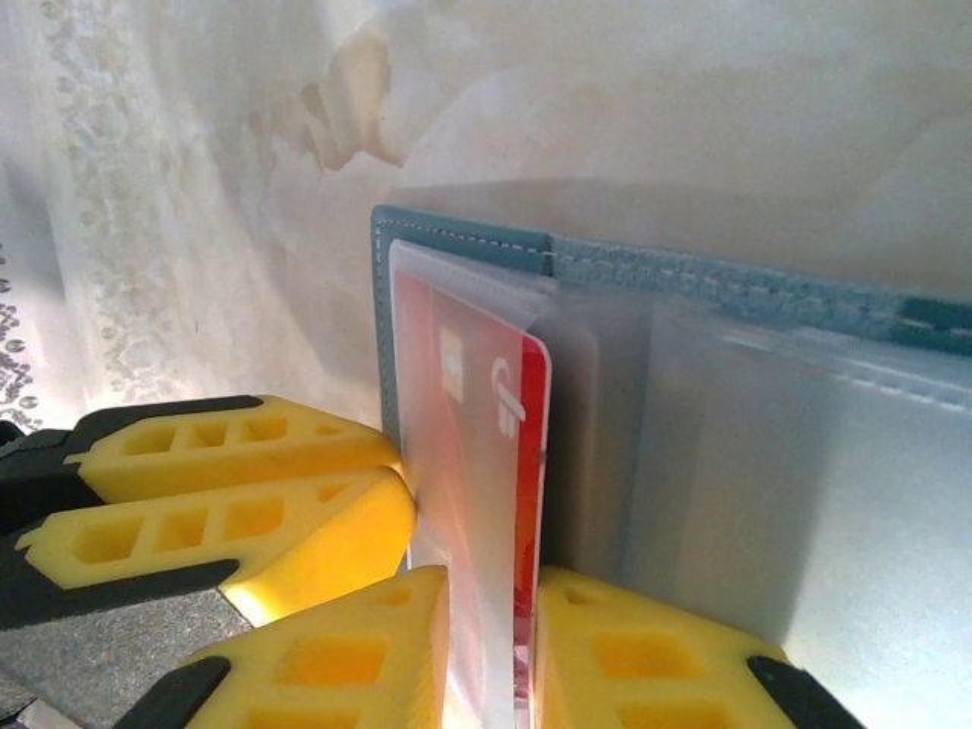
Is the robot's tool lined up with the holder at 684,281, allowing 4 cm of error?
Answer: No
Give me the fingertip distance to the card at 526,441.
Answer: 29 mm
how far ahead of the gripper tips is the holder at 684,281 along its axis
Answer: 8 mm
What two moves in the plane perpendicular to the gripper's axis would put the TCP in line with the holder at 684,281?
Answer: 26 mm right, then 48 mm up
